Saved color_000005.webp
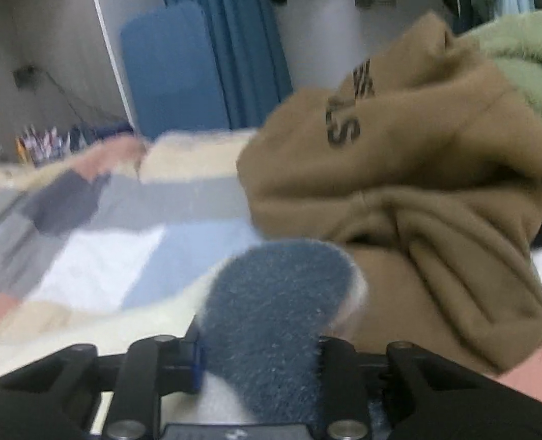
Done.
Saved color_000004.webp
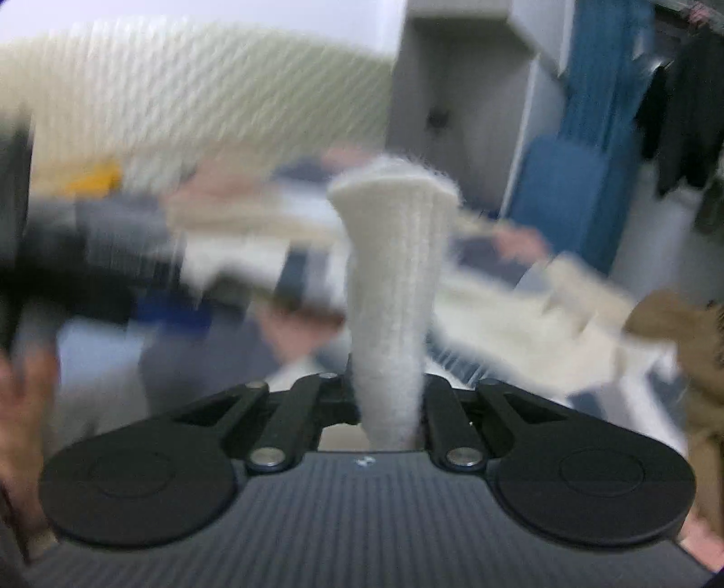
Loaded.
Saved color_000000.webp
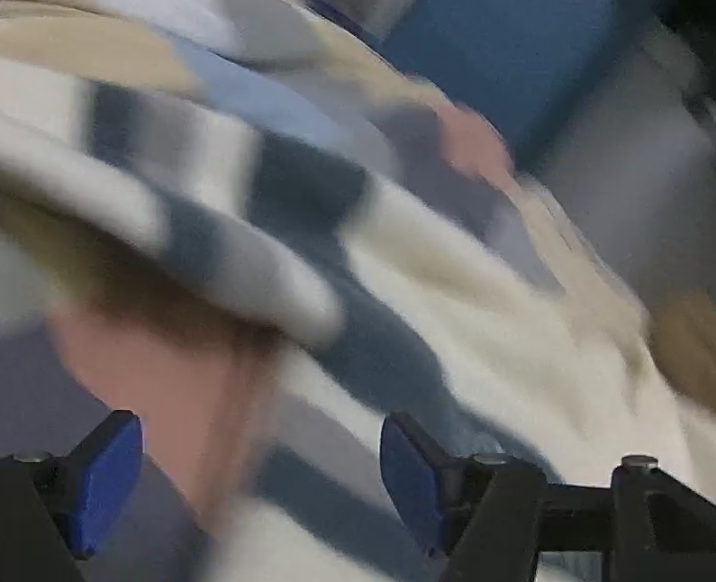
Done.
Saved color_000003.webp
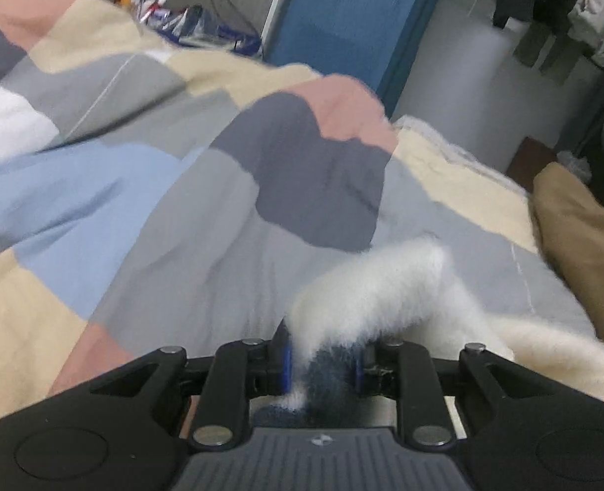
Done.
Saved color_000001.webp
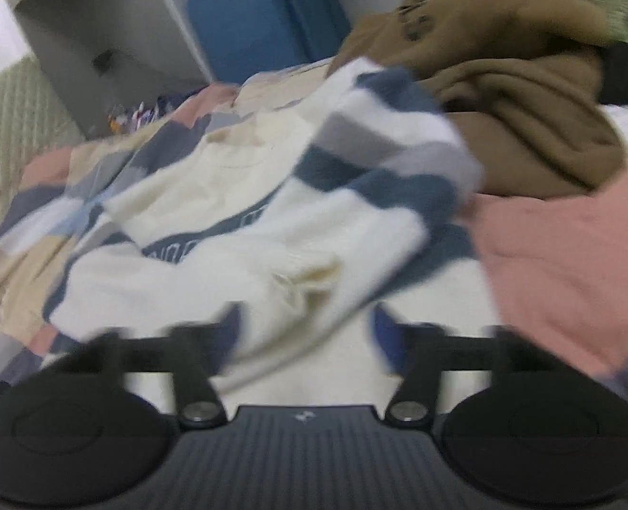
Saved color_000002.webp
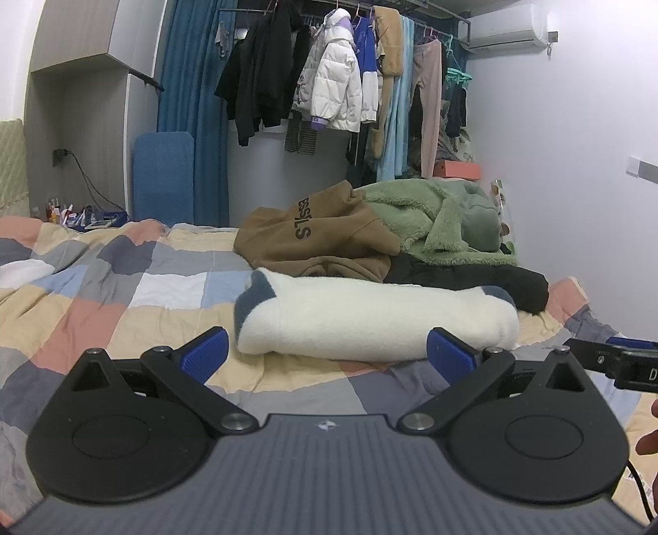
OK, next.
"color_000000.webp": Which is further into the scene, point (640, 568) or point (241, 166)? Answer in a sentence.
Of point (640, 568) and point (241, 166), the more remote from the camera is point (241, 166).
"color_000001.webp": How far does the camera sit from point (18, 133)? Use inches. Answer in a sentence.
Point (18, 133) is at a depth of 34 in.
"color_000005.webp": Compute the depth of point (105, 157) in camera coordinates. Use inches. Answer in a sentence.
The camera depth at point (105, 157) is 30 in.
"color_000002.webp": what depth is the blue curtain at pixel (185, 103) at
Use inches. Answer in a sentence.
By my estimate, the blue curtain at pixel (185, 103) is 78 in from the camera.
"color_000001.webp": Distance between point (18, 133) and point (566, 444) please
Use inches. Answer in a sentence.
Point (18, 133) and point (566, 444) are 56 in apart.
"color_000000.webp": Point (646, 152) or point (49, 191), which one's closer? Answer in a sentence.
Of point (49, 191) and point (646, 152), the camera is closer to point (49, 191).
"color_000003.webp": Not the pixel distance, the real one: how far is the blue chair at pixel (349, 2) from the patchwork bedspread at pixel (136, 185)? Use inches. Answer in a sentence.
A string stretched from the blue chair at pixel (349, 2) to the patchwork bedspread at pixel (136, 185) would measure 40 in.
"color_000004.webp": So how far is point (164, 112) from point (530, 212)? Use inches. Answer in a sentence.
Taking depth into account, point (164, 112) and point (530, 212) are 58 in apart.
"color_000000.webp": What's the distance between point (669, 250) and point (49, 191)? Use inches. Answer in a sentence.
From point (669, 250) to point (49, 191) it is 92 in.
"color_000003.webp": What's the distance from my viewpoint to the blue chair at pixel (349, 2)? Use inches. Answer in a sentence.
Seen from the camera, the blue chair at pixel (349, 2) lies at a depth of 37 in.
